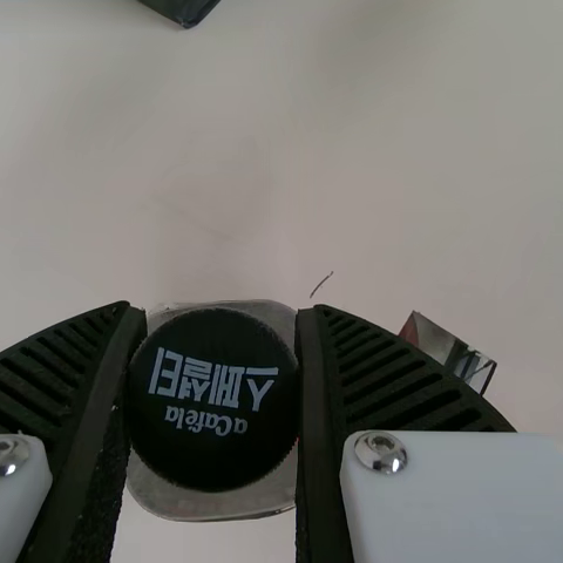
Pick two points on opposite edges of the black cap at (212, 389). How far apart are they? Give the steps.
Actual span ~ 3.8 cm
Endpoints: (212, 309), (212, 490)
Span in the image = 490 - 309 = 181 px
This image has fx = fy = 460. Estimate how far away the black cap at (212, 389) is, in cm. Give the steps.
Distance = focal length * actual span / span in the image = 460 * 3.8 / 181 = 9.7 cm
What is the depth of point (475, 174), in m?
0.319
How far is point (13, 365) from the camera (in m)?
0.093
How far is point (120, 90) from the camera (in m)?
0.318
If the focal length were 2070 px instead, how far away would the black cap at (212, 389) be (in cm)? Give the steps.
Distance = focal length * actual span / span in the image = 2070 * 3.8 / 181 = 43.5 cm
